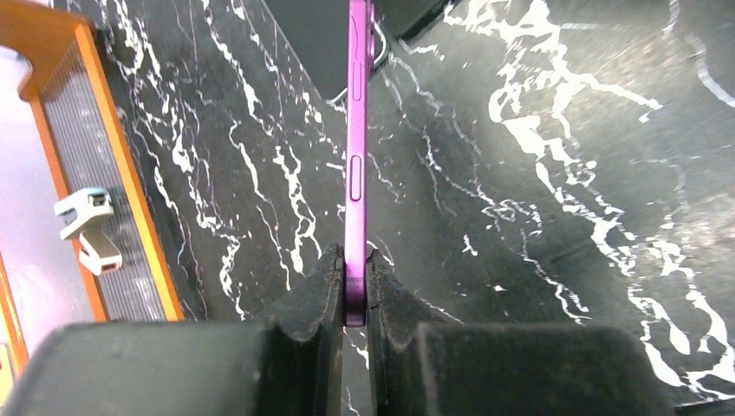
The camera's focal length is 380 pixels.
Question: In this picture, how far from the camera is the table at x=564, y=173 (millimeters)? Tell me briefly.
Answer: 230mm, roughly.

Question: pixel x=274, y=159 vs the purple phone at x=355, y=156, which is further away
Answer in a sentence.
Answer: That would be pixel x=274, y=159.

Question: distance camera pixel x=425, y=41
Use millimeters. Answer in a sentence.
Answer: It's roughly 266mm from the lens.

Question: What is the Euclidean distance between pixel x=78, y=269 and pixel x=354, y=256 (millimeters)? Tell me briefly.
Answer: Close to 577mm.

Question: Depth order question: does pixel x=354, y=256 come after pixel x=605, y=314 going away from the camera? Reply YES or NO.
Answer: NO

Question: Depth of pixel x=352, y=263 from the viewer (millimeters)? Tell me briefly.
Answer: About 123mm from the camera.

Question: Find the real distance, not the image one, between the table at x=564, y=173 and pixel x=425, y=41. Use millimeters. Tell me briefly.
Answer: Approximately 131mm.

Question: What's nearer the camera in this picture, pixel x=641, y=288 or pixel x=78, y=269? Tell me briefly.
Answer: Closer: pixel x=641, y=288

